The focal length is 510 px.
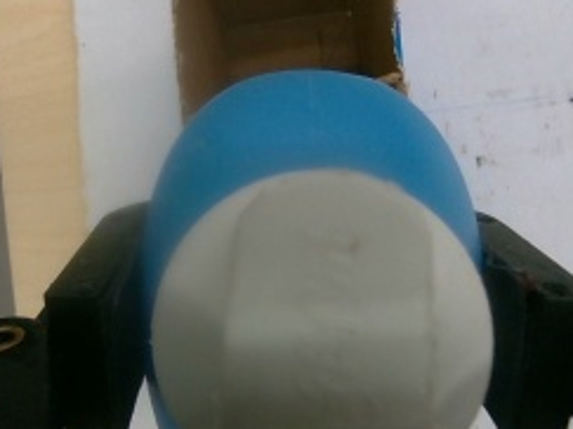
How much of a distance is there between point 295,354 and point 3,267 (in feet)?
4.353

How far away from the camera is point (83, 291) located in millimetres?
69

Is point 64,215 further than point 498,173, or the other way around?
point 64,215

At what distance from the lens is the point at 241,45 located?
381 mm

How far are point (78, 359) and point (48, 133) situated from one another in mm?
403

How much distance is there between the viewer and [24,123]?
0.423 m

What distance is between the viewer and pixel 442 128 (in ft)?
1.236

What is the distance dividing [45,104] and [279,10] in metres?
0.215

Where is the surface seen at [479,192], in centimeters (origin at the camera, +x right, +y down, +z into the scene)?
(13.7, -1.6, 37.7)

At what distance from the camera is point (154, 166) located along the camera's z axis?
0.399 metres

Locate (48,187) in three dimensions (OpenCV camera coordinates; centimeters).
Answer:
(-20.6, -2.3, 42.4)

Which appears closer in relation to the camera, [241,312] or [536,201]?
[241,312]

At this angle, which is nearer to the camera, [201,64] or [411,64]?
[201,64]

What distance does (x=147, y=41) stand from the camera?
15.61 inches

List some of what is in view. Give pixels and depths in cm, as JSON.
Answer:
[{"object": "box", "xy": [277, 5], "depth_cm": 35.3}]

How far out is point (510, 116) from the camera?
1.230ft

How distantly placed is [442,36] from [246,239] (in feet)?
1.180

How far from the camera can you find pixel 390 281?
60 mm
